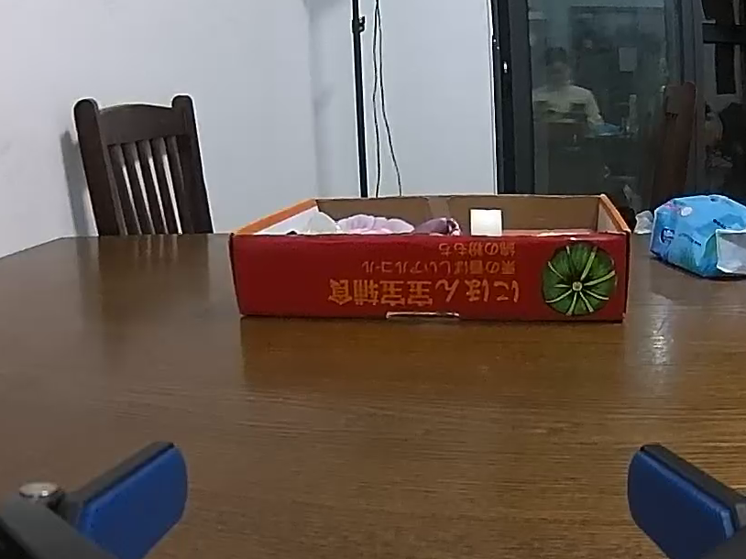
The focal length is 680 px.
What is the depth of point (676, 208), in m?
0.677
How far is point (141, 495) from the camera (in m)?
0.112
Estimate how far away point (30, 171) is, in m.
0.976
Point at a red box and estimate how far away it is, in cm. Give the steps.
Position in the image: (557, 262)
Opposite edges: (231, 254), (627, 259)
Apparent size = √((627 − 231)² + (259 − 254)²) = 396 px
Actual size ≈ 30.9 cm
Distance from the camera = focal length × actual size ÷ apparent size = 680 × 30.9 ÷ 396 = 53.1 cm
